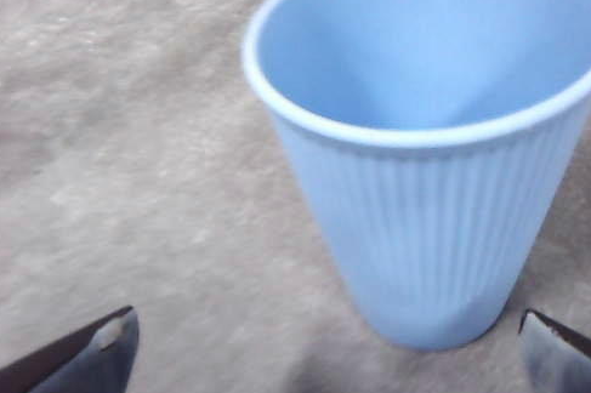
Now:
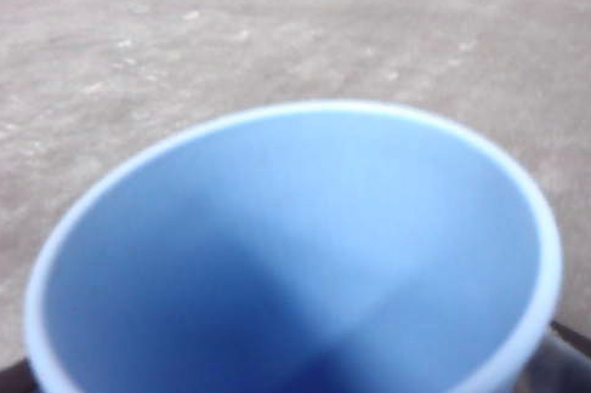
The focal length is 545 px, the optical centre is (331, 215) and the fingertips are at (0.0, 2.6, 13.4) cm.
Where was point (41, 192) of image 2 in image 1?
[110, 74]
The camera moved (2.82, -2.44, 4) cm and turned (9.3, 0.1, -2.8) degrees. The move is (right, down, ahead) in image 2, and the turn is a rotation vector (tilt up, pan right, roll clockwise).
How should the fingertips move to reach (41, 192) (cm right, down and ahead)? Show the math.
In image 1: (110, 74)
Lens distortion: small
With the camera's turn undone = (110, 74) rotated by (-9.3, -0.1, 2.8) degrees = (120, 155)
Disparity in x = 120 - 41 = 79 px
Pixels from centre = 120 - 331 = -211 px
Depth = (focal length · move right - pixels from centre · move ahead) / disparity = (545 · 2.82 - (-211) · 4) / 79 = (1536.9 - (-844)) / 79 = 2380.9 / 79 = 30.1 cm
Right of the camera ≈ -15.8 cm
Down from the camera ≈ -1.3 cm
Offset = (right, down, depth) - fingertips = (-15.8, -1.3, 30.1) - (0.0, 2.6, 13.4) = (-15.8, -3.9, 16.7) cm
If I closed now, would that point be between the fingertips? no
